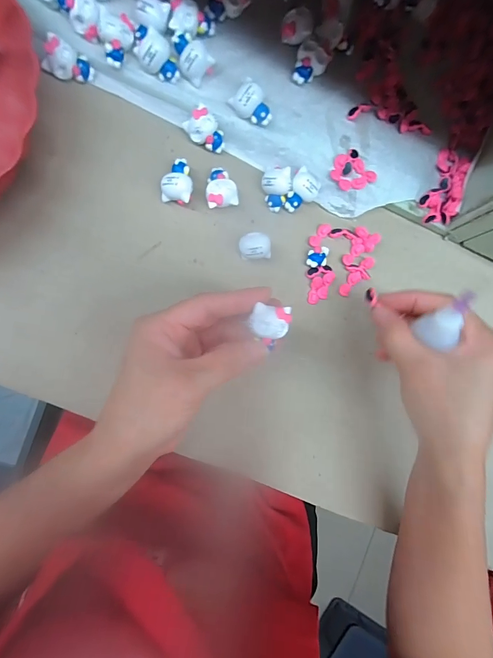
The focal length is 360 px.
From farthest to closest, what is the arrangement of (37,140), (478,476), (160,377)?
(37,140) > (478,476) > (160,377)

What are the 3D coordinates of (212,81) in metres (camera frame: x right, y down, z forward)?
(-0.028, -0.204, 0.296)

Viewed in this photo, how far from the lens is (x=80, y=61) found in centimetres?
28.3

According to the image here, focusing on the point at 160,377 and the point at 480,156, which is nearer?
the point at 160,377

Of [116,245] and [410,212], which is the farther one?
[410,212]

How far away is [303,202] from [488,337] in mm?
177

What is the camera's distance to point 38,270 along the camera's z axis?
285 millimetres

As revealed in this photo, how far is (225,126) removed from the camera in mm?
301

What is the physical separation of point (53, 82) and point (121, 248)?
0.143 meters

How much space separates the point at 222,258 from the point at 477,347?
19.8 centimetres

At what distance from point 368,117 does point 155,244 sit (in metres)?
0.214

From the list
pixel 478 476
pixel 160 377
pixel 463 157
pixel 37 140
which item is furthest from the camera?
pixel 463 157

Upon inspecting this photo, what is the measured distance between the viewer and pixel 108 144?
0.983ft

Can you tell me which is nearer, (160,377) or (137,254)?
(160,377)

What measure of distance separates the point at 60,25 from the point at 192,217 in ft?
0.567

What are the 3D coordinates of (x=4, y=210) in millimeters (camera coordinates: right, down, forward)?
(-188, -92, 278)

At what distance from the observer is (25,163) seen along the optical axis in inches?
11.16

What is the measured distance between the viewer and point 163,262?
30.0cm

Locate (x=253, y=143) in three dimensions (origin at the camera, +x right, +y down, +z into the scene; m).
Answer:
(0.006, -0.159, 0.308)

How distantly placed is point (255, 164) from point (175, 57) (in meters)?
0.100

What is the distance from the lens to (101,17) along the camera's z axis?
10.57 inches

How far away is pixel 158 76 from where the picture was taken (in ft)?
0.953

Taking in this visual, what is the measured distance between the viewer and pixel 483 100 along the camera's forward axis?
0.323m
